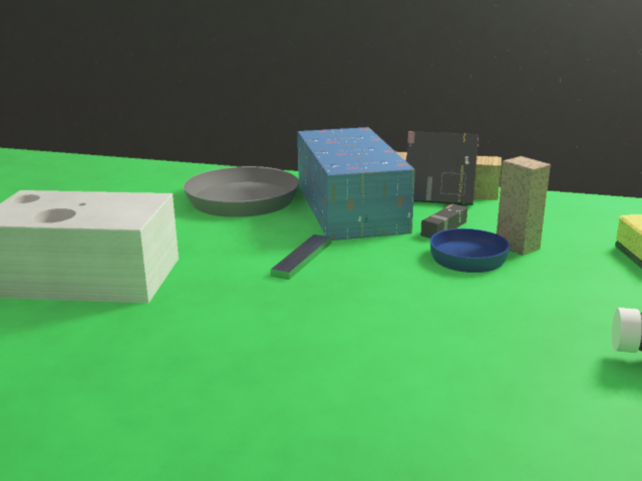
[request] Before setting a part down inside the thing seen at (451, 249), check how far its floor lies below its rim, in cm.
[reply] 1.2
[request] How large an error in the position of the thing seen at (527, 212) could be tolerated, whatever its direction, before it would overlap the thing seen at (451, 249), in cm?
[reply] 0.7
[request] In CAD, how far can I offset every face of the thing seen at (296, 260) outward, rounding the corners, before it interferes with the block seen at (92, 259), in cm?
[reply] 9.2
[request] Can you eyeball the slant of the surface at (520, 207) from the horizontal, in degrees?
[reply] 90
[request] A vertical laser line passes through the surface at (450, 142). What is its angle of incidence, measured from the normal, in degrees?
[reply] 63
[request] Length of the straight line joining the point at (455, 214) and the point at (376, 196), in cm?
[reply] 8.8
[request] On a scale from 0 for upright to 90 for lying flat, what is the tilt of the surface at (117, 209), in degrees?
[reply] 90
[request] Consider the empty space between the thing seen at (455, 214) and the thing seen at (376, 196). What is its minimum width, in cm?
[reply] 0.9
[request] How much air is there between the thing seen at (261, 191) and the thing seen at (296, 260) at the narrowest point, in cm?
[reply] 8.6
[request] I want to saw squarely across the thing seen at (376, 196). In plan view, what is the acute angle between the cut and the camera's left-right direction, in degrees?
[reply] 11
